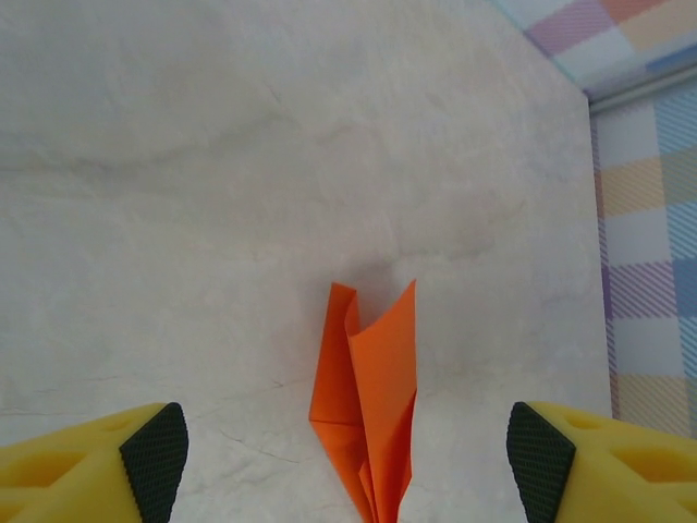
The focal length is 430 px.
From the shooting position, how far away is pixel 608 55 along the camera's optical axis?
2.141ft

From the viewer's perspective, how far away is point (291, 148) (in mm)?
297

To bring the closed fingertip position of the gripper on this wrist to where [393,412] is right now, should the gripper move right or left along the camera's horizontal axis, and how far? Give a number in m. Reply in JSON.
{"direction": "right", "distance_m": 0.035}

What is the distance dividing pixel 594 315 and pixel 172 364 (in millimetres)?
601

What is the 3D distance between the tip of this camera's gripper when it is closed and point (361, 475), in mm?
214

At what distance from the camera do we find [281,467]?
262 millimetres

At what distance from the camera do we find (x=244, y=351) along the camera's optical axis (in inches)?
10.08

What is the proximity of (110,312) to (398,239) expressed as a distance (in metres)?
0.22

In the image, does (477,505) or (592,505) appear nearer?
(592,505)

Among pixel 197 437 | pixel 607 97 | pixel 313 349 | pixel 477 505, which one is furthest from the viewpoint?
pixel 607 97

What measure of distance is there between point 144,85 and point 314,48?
5.47 inches

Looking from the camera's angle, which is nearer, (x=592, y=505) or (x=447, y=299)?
(x=592, y=505)

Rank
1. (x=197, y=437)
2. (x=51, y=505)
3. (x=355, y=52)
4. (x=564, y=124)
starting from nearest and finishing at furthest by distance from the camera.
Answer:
(x=51, y=505), (x=197, y=437), (x=355, y=52), (x=564, y=124)

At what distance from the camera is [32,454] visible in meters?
0.07

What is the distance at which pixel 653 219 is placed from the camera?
27.00 inches

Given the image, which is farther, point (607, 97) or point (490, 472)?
point (607, 97)

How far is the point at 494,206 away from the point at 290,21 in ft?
0.93

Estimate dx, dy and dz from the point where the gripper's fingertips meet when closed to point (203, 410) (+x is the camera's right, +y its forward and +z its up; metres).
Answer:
(-0.078, 0.143, -0.046)

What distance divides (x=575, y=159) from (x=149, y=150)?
624mm

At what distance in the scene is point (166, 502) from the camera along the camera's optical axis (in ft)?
0.28

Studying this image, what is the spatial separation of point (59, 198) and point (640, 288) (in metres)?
0.79

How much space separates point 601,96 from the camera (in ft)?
2.45

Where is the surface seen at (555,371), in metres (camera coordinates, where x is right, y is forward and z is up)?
(0.260, 0.517, -0.132)

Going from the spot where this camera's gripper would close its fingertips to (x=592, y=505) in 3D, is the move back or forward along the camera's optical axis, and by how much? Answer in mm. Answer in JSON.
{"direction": "back", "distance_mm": 29}

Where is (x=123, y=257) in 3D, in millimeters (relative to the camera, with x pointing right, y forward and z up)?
(-113, 219, 3)

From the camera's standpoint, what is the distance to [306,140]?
1.007ft

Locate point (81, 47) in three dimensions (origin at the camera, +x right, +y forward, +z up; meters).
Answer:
(-0.134, 0.217, 0.111)
